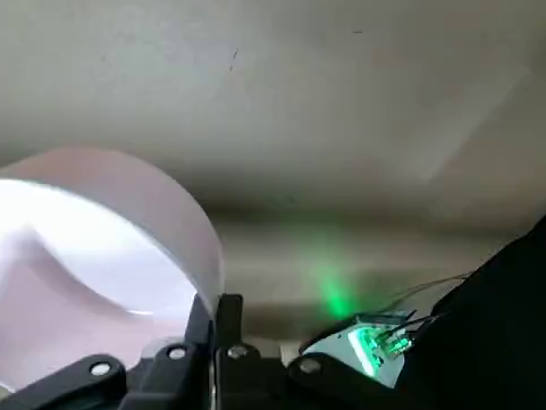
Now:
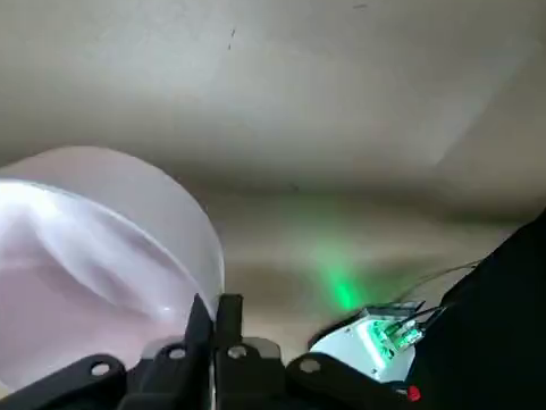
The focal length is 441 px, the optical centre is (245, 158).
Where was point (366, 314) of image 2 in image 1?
[357, 321]
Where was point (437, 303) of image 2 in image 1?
[428, 313]
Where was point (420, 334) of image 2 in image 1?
[410, 343]
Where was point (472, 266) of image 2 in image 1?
[463, 278]
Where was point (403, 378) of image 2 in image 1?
[392, 386]
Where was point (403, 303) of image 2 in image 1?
[394, 312]
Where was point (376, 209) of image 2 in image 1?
[369, 222]
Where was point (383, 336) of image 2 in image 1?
[373, 344]
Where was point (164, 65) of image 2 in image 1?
[167, 84]
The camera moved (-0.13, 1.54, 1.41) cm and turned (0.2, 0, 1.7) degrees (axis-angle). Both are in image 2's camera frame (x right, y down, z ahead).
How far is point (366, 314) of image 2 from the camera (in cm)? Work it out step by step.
Match in image 1: (357, 321)
Lens distortion: small
With the camera's turn undone = (357, 321) rotated by (-0.2, 0, -1.7) degrees = (362, 319)
Parallax in y = 319 - 314 = 5 px, too small to triangulate
Depth by eye: about 75.9 cm
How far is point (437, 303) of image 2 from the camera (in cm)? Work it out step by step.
Match in image 1: (428, 313)
Lens distortion: small
With the camera's turn undone = (428, 313) rotated by (-0.2, 0, -1.7) degrees = (433, 309)
Parallax in y = 309 - 303 = 6 px, too small to triangulate
Depth by eye: about 84.3 cm
